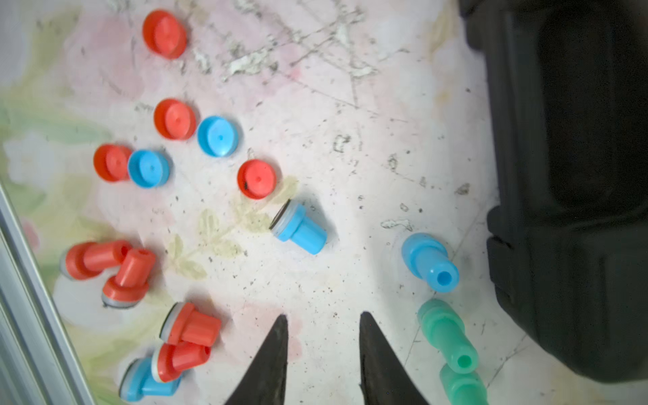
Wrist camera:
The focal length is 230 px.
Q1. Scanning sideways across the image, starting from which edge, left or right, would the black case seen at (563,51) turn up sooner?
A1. right

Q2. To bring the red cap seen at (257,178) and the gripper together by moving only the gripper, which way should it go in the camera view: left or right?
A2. left

